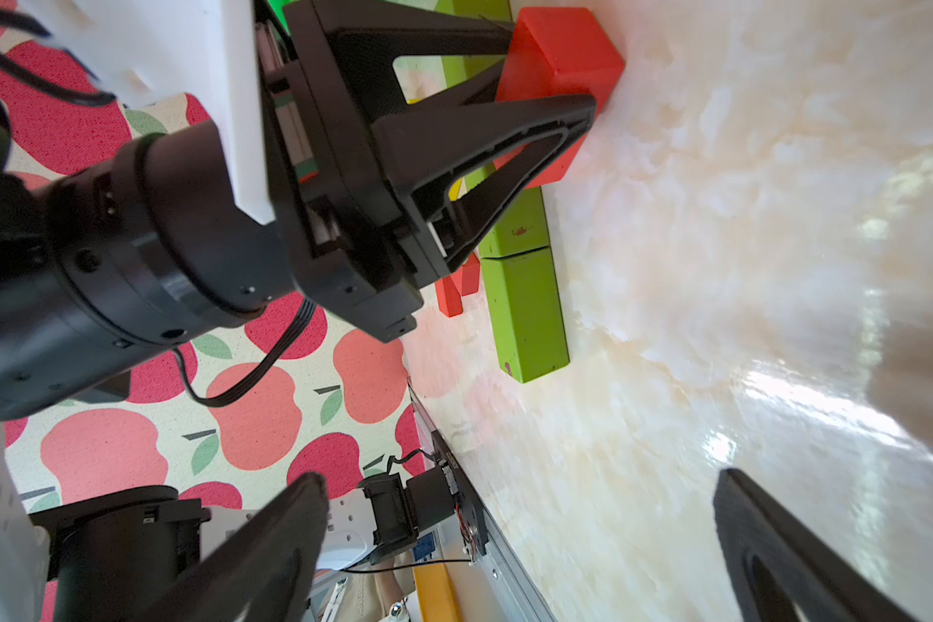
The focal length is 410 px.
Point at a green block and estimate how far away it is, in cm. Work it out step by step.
Pixel: (519, 278)
Edge pixels: (515, 256), (537, 377)
Size in pixels = √((537 − 515)² + (377 − 256)²) = 123 px
Real size ≈ 5.9 cm
Distance = focal length × real size / size in pixels = 410 × 5.9 / 123 = 19.7 cm
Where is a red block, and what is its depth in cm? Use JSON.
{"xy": [563, 58], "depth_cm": 13.1}
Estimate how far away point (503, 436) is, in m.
0.34
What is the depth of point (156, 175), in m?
0.11
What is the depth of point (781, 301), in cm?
11.1
